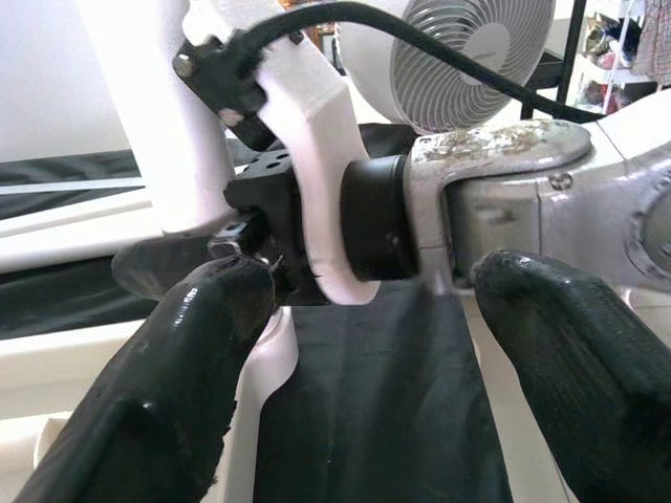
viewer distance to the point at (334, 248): 14 centimetres
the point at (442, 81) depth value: 49 centimetres
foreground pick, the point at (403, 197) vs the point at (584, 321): the point at (584, 321)
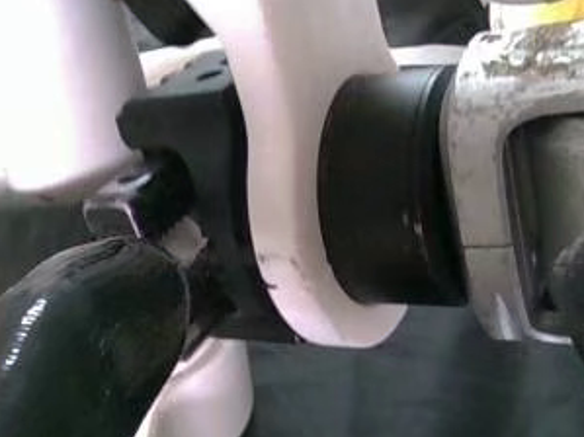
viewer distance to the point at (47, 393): 7 centimetres
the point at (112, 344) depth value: 8 centimetres
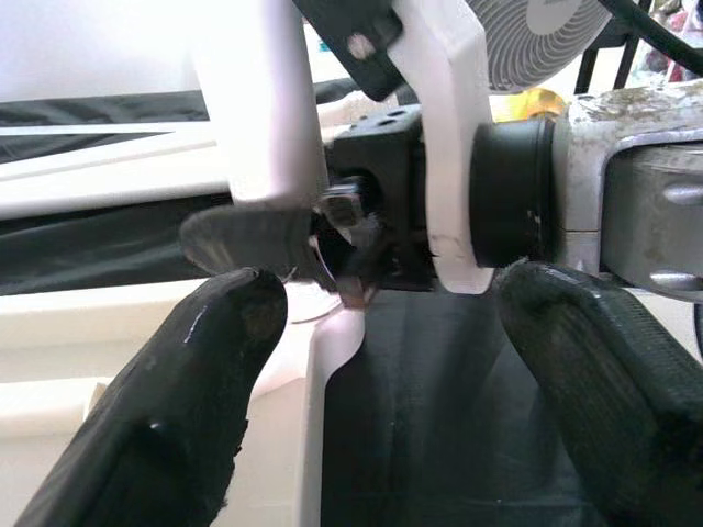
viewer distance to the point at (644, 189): 9 centimetres
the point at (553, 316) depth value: 8 centimetres
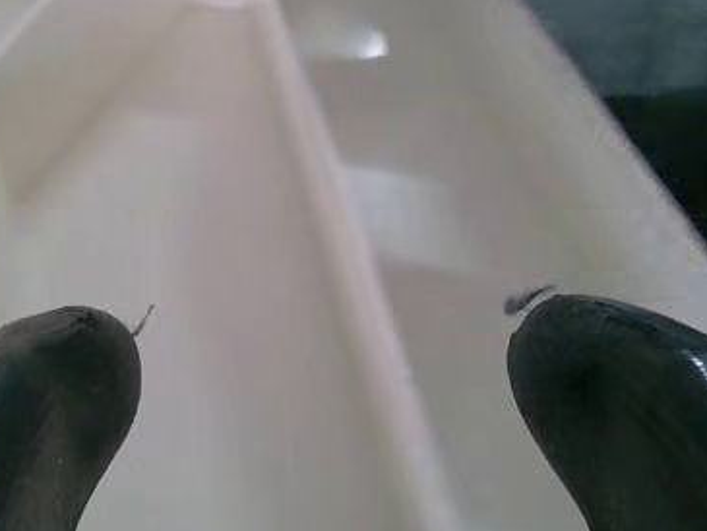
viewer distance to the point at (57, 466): 7 centimetres
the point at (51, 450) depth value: 7 centimetres
